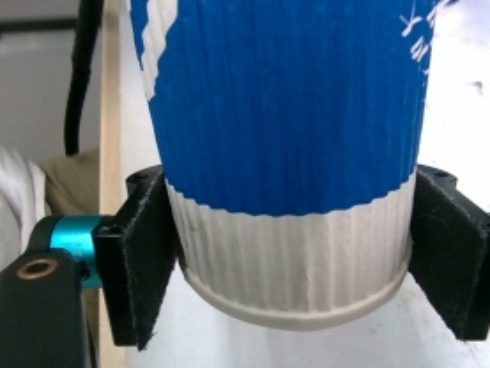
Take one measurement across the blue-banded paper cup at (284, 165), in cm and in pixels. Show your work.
True size ≈ 5.3 cm
Endpoints: (163, 165), (414, 165)
Size in pixels = 414 - 163 = 251 px
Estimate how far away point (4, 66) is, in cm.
126.0
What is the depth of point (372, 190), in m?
0.076
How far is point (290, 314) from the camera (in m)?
0.083
